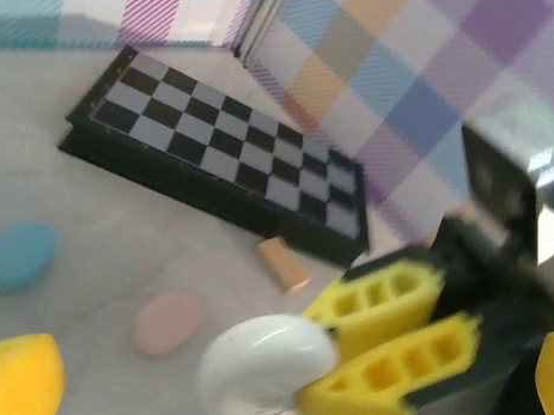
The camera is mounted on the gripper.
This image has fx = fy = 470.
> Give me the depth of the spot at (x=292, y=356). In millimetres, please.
I'd estimate 151 mm.
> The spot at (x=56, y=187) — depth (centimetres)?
Depth: 45.1 cm.
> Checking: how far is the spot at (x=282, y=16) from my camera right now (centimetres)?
Around 80.7 cm.
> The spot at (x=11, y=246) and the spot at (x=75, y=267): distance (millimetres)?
Roughly 56 mm in a straight line.
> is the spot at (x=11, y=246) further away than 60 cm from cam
No
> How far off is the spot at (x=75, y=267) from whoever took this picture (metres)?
Its depth is about 0.407 m.
